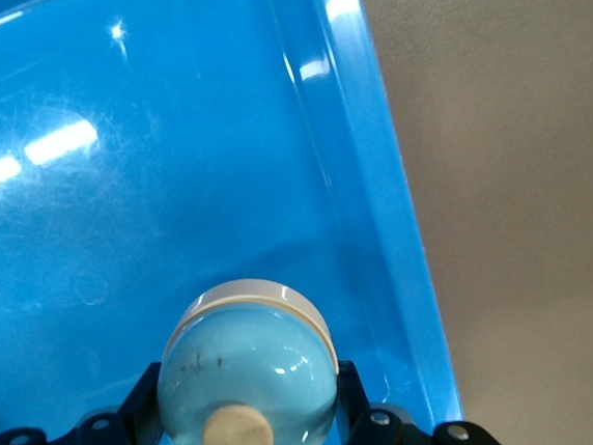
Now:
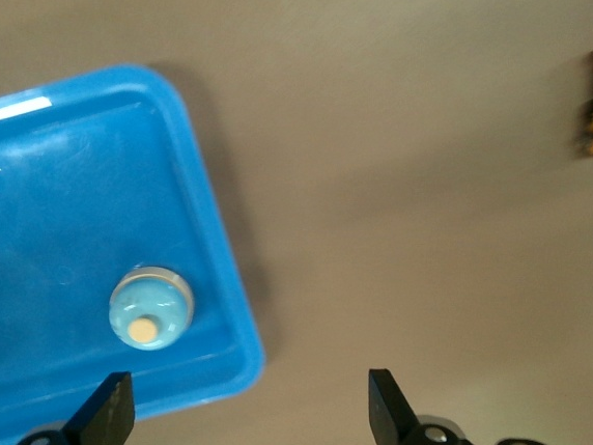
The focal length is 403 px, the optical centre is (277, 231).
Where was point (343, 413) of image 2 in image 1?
out of view
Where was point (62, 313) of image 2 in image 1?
[93, 355]
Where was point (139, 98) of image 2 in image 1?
out of view
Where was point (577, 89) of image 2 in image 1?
out of view
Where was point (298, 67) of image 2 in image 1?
out of view
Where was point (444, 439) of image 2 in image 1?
on the gripper
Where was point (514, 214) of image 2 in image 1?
out of view
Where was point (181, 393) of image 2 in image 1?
out of view
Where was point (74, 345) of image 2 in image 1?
hidden
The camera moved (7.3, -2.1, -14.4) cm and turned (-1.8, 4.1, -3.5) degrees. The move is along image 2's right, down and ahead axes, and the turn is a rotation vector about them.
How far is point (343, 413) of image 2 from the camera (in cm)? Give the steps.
Match in image 1: out of view, so can't triangulate
Estimated depth ≈ 39.0 cm
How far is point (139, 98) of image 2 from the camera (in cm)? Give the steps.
Match in image 1: out of view, so can't triangulate
Estimated depth ≈ 26.8 cm
